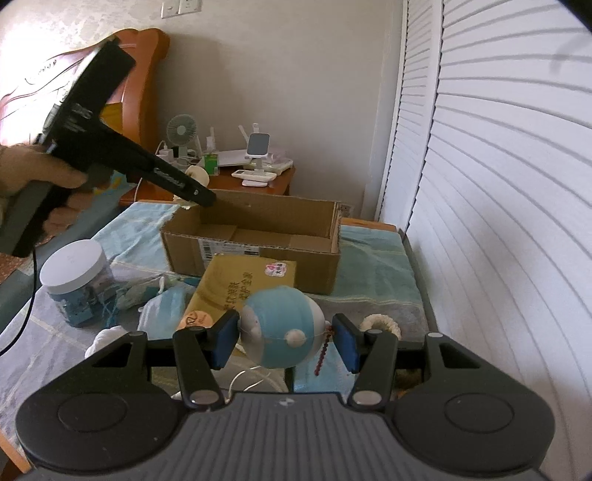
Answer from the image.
the white-lidded jar at 76,281 depth (from camera): 24 centimetres
the face mask at 166,314 depth (from camera): 26 centimetres
the light blue cloth at 373,273 depth (from camera): 37 centimetres
the round blue-and-white plush toy at 281,325 depth (from camera): 12 centimetres
the spot at pixel 167,105 depth (from camera): 91 centimetres
